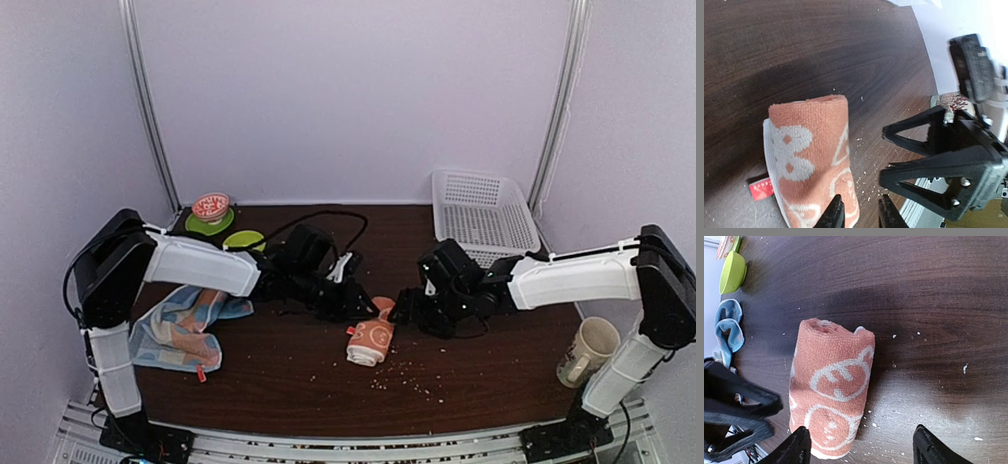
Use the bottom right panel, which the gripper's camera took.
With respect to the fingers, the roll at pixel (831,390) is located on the left.
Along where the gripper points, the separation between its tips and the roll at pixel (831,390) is 2.9 cm.
